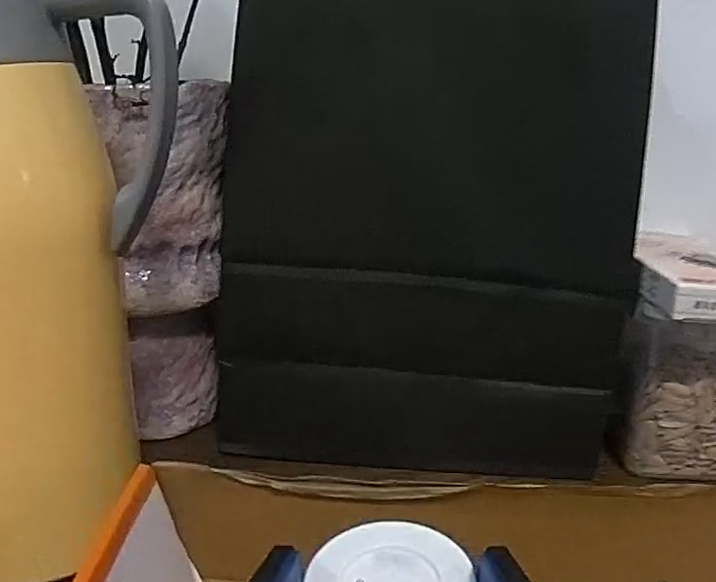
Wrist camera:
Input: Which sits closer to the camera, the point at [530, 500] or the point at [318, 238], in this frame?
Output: The point at [530, 500]
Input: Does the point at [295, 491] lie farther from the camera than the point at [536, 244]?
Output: No
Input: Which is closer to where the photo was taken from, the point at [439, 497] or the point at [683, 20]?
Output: The point at [439, 497]
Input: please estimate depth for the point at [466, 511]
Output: Approx. 314 mm
